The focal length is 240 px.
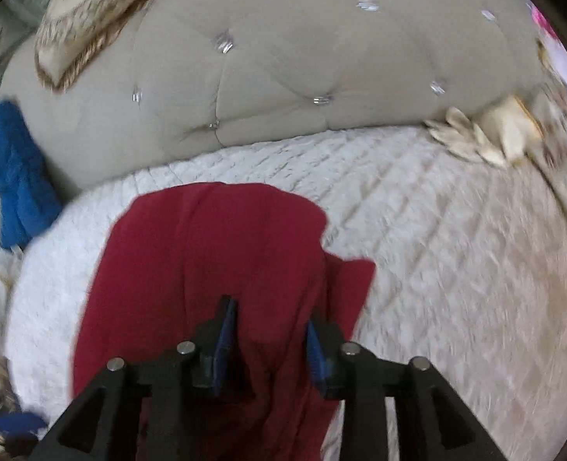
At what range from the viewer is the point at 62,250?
0.307m

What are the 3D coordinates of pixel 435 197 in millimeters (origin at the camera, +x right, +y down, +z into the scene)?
(131, -29, 174)

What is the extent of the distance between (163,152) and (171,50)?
0.530 ft

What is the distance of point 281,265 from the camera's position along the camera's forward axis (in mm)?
122

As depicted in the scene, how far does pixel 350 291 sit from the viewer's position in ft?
0.430

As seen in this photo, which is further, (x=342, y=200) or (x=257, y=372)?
(x=342, y=200)

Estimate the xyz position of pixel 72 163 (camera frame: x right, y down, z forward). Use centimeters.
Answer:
(-48.0, -16.4, 37.1)

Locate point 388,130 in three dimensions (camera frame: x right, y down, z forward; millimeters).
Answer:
(129, -122, 252)

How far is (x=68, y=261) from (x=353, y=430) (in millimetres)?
451

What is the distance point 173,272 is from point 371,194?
164mm

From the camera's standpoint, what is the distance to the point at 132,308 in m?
0.121

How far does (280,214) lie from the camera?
0.465ft

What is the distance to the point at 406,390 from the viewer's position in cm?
6.1

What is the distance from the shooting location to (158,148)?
311mm

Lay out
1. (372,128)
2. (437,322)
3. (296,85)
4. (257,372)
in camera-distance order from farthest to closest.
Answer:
(372,128)
(296,85)
(437,322)
(257,372)

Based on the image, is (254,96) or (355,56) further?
(254,96)

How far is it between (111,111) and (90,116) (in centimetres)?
6.4

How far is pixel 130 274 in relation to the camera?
132 mm

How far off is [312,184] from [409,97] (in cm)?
16.8

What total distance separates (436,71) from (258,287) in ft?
0.933

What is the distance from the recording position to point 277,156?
26.0 centimetres

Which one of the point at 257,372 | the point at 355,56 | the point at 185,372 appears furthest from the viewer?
the point at 355,56

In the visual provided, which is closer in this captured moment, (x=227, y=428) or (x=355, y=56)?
(x=227, y=428)
